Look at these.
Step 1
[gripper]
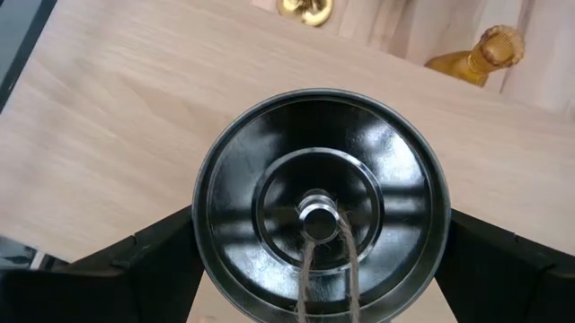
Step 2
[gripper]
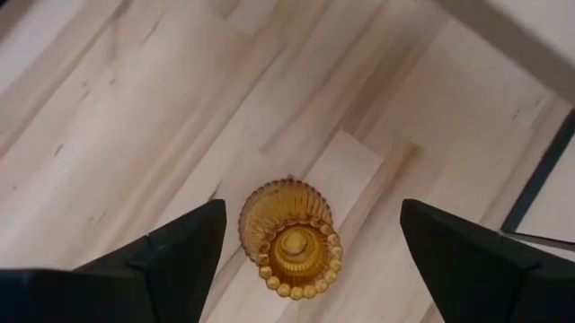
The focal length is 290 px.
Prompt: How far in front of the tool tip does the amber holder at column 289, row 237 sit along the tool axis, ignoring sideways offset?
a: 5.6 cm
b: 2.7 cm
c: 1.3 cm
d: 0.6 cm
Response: b

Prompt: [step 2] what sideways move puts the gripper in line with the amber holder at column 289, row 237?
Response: left: 1.0 cm

